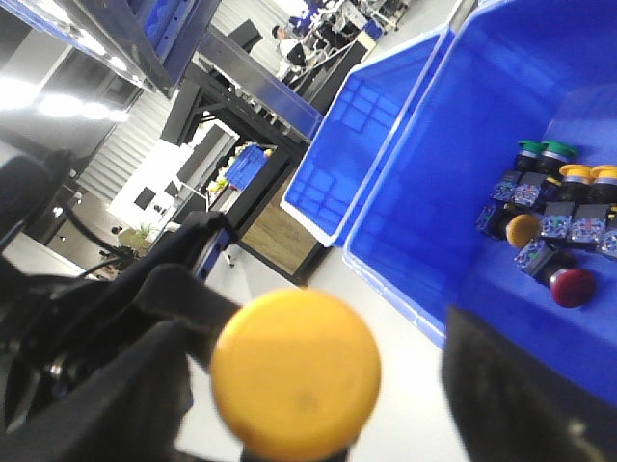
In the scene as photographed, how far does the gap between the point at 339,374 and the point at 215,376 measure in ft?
0.09

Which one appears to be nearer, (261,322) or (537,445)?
(537,445)

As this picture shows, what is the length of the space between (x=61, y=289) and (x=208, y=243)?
0.206 ft

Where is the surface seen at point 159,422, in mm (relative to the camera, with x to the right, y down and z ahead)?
(-29, 41, 97)

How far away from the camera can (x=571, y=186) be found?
0.47 meters

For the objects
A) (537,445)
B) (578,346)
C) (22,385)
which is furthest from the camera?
(578,346)

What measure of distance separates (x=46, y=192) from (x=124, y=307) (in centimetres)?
5.1

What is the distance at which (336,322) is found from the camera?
11.0 centimetres

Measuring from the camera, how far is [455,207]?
0.58m

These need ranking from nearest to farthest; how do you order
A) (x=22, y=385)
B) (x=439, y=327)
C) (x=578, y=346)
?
1. (x=22, y=385)
2. (x=439, y=327)
3. (x=578, y=346)

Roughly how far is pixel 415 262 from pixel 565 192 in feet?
0.58

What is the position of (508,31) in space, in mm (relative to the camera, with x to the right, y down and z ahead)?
(223, -208, 526)

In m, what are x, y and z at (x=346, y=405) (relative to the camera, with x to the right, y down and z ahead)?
(0.008, 0.038, 0.099)

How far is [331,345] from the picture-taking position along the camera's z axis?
4.20 inches

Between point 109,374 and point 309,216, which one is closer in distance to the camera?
point 109,374

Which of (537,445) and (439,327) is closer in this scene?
(537,445)

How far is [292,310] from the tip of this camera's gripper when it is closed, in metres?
0.01

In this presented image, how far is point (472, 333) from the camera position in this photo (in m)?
0.10

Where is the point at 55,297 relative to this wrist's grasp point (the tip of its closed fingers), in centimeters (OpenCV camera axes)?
(-8.8, -0.5, 4.7)

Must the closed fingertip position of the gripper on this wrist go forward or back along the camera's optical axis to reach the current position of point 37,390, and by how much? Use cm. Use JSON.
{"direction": "forward", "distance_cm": 3.6}

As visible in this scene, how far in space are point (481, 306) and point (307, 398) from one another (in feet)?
1.61

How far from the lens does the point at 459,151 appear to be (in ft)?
1.86

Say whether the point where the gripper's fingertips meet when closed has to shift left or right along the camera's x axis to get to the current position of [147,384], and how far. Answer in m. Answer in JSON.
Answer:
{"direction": "left", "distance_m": 0.033}

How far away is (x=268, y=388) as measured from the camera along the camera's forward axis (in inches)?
3.95

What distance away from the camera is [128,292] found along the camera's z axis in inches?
7.03

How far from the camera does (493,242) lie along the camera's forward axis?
575 mm
